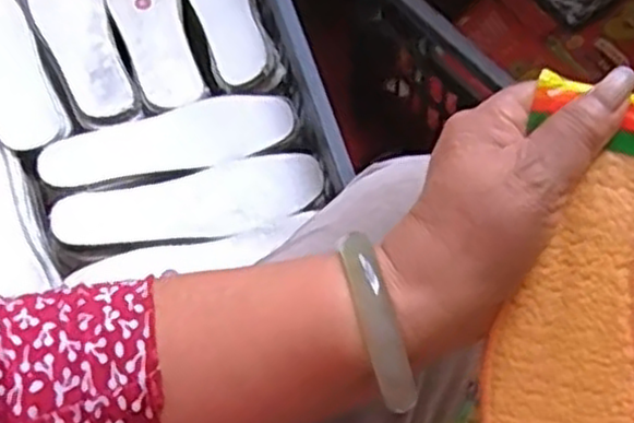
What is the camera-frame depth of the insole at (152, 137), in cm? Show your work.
Edge pixels: (41, 180), (294, 108)
Actual size parallel to the image plane ≈ 23.6 cm
Size in pixels = √((294 - 41)² + (180 - 108)²) = 263 px
Focal length ≈ 790 px
Depth = focal length × actual size / size in pixels = 790 × 23.6 / 263 = 70.9 cm
